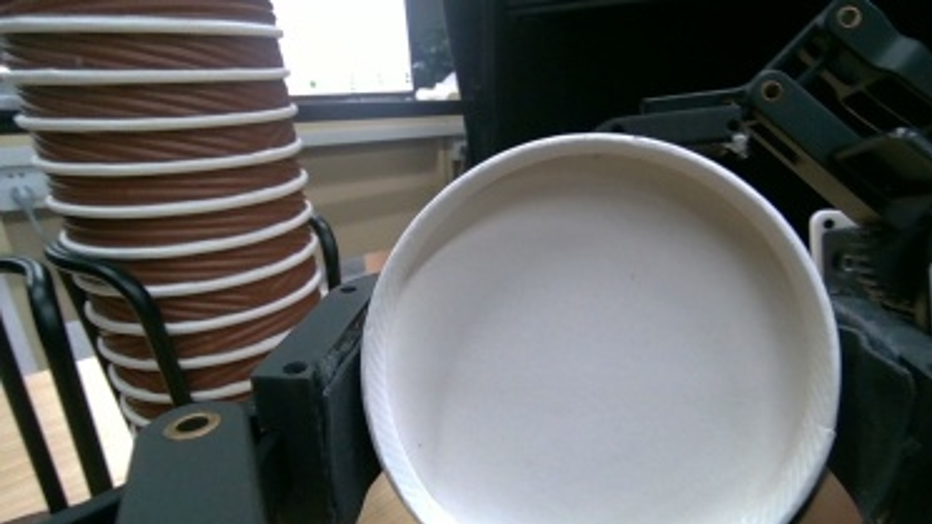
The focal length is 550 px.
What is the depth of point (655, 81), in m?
1.235
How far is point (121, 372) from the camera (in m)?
0.207
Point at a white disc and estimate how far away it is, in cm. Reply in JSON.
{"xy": [602, 364], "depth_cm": 8.8}
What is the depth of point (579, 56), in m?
1.373
